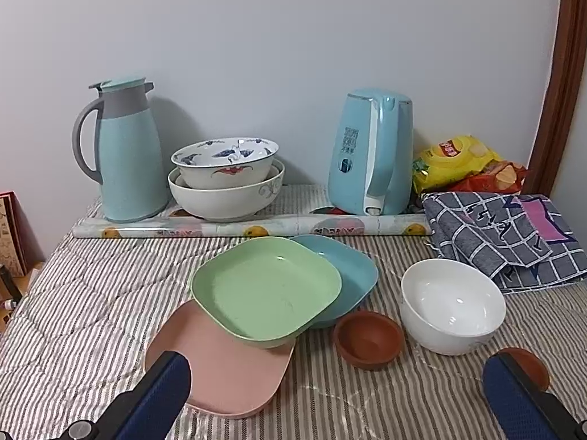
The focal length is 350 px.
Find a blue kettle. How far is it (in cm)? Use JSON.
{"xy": [370, 179], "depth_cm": 49.8}
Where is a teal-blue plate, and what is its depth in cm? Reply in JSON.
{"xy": [357, 268], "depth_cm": 45.3}
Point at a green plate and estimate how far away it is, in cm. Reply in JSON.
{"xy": [262, 290], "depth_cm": 38.3}
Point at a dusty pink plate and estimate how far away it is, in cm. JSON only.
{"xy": [237, 377], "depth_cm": 31.9}
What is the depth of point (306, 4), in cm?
49.7
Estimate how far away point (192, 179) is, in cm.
48.7
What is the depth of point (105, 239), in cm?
48.5
